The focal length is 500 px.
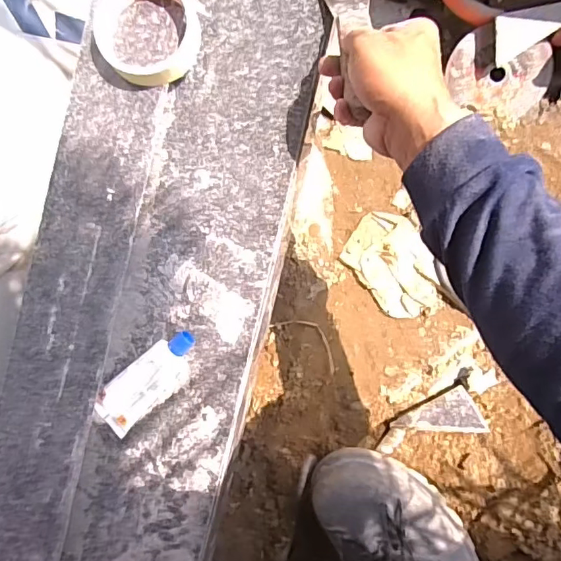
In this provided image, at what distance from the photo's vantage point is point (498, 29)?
531 millimetres

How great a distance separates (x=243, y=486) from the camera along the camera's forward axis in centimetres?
56.0

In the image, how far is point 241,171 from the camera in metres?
0.446

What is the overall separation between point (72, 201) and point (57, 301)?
3.54 inches

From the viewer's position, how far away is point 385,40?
346 millimetres

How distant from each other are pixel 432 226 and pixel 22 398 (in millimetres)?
366

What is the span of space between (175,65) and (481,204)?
0.285 m

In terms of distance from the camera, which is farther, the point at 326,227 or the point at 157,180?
the point at 326,227

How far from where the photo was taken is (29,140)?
0.659 m

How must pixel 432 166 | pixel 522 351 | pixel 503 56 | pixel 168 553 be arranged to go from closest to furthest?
pixel 522 351 → pixel 432 166 → pixel 168 553 → pixel 503 56

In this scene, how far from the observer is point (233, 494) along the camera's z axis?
559mm

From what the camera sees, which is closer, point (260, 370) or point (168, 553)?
point (168, 553)

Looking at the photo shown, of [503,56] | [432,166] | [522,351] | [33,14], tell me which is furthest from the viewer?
[33,14]

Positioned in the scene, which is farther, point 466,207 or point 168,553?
point 168,553

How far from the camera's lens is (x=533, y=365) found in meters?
0.288

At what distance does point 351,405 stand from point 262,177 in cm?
29.2

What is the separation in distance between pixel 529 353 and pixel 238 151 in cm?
28.4

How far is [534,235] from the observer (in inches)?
11.26

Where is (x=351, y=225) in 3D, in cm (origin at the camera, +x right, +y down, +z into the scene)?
(8.3, -6.5, 59.7)

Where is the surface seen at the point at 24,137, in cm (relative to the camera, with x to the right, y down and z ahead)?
(-34.2, -19.1, 65.1)

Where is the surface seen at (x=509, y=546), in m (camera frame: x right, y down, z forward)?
(0.224, 0.260, 0.501)

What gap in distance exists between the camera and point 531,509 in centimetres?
50.0

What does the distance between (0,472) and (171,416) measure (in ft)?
0.513
